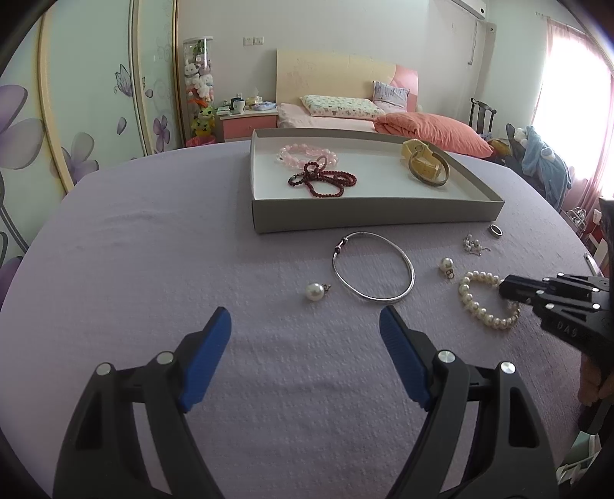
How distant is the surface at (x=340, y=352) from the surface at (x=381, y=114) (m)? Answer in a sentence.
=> It's about 2.012 m.
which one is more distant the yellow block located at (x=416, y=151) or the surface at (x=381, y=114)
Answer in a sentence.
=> It would be the surface at (x=381, y=114).
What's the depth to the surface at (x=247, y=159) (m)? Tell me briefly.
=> Somewhere near 0.315 m.
